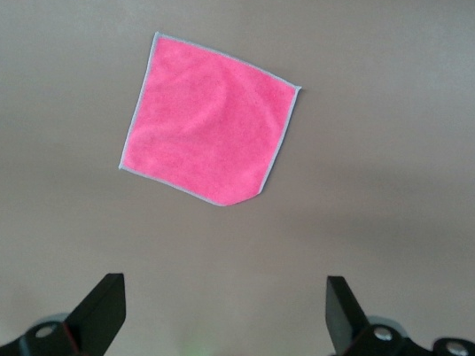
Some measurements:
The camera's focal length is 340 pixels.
Does the towel at (210, 120) measure wider than 30 cm across? Return a boolean.
false
